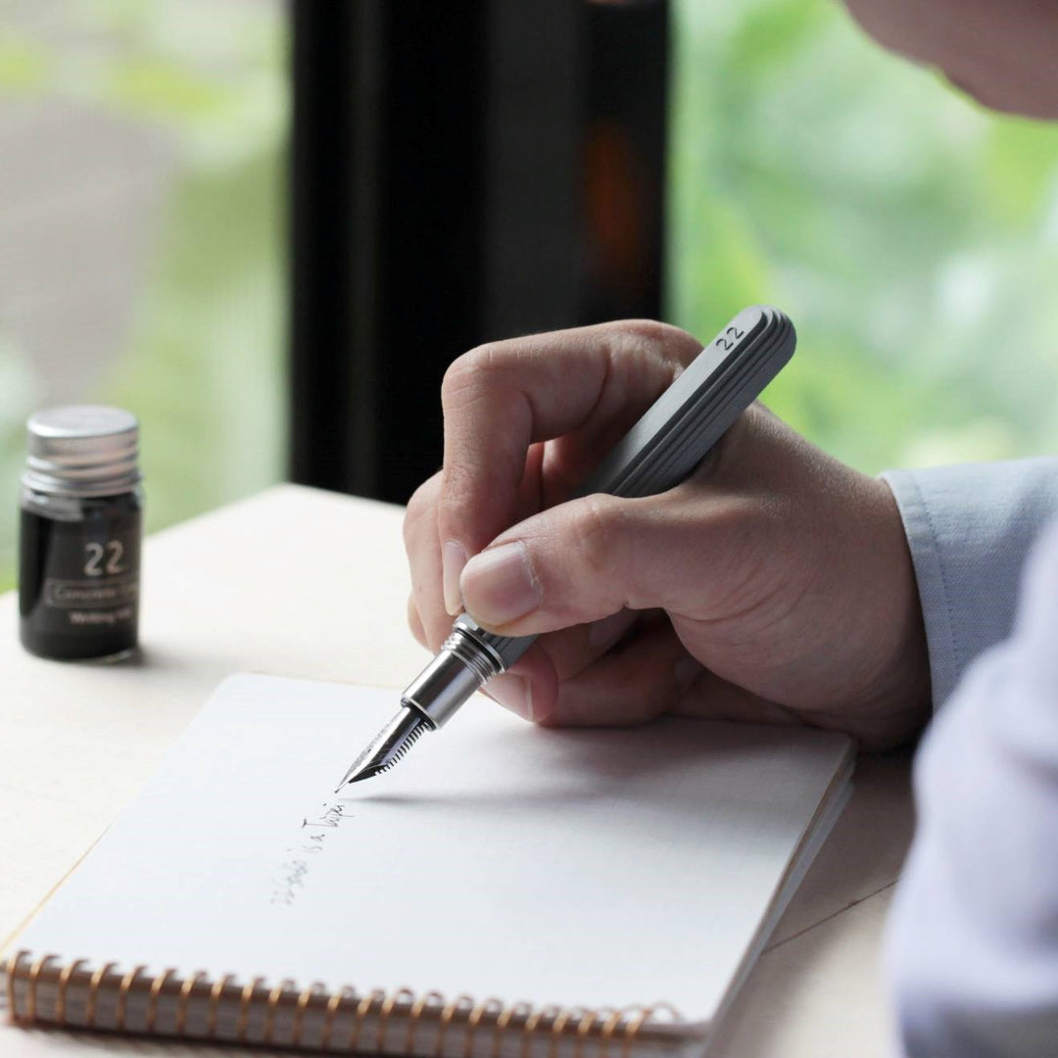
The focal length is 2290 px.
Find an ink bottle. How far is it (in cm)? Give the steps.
Pixel: (79, 534)
Edges: (77, 659), (83, 406)
Size in pixels = √((83 - 77)² + (659 - 406)²) = 253 px
Actual size ≈ 5.1 cm
Distance = focal length · actual size / size in pixels = 2290 · 5.1 / 253 = 46.2 cm
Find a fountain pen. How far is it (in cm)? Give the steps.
Pixel: (619, 474)
Edges: (335, 792), (780, 313)
Size in pixels = √((780 - 335)² + (792 - 313)²) = 654 px
Actual size ≈ 11.8 cm
Distance = focal length · actual size / size in pixels = 2290 · 11.8 / 654 = 41.3 cm
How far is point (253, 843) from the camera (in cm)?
37.0
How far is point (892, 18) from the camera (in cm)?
35.4
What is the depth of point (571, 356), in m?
0.441
